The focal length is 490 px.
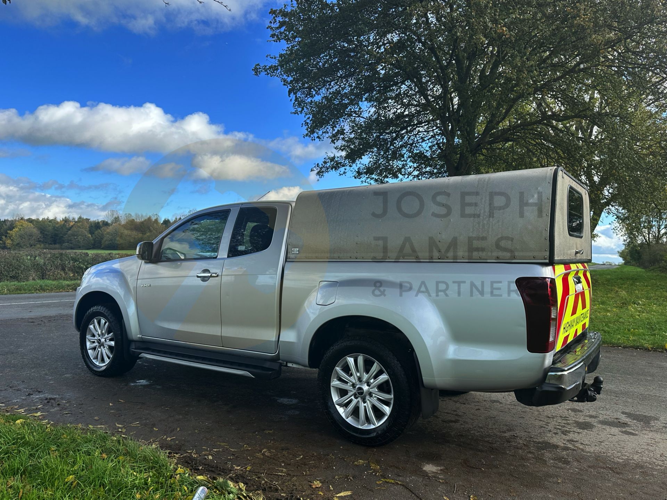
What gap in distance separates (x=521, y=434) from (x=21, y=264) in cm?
2219

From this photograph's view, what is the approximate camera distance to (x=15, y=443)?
3.44 metres

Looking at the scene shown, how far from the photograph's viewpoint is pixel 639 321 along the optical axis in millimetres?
10477

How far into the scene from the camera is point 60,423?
418cm

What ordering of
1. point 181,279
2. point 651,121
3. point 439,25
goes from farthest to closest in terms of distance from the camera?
point 651,121, point 439,25, point 181,279

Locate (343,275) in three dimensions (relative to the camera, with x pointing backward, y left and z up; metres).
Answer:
(-4.11, -0.08, -0.22)

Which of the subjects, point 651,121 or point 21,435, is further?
point 651,121

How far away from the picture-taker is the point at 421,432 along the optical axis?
4.23 m

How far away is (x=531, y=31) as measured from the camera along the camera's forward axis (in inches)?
536

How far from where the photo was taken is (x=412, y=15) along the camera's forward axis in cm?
1291

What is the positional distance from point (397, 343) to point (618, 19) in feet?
46.9

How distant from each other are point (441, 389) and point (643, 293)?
15.5 m

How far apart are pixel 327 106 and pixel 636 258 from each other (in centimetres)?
3047

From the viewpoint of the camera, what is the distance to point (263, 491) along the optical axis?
3.04 meters

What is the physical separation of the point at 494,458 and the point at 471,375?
718mm

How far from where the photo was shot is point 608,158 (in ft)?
50.4

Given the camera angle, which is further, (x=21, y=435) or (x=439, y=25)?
(x=439, y=25)

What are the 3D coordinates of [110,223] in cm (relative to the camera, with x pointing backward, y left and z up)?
(-907, 416, 50)

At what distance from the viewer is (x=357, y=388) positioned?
392 centimetres

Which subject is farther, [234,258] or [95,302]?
[95,302]

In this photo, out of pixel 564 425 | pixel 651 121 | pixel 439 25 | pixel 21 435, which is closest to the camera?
pixel 21 435

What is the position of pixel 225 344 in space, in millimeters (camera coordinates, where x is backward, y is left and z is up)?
(-4867, 1082, -953)

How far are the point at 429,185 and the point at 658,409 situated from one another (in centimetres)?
343
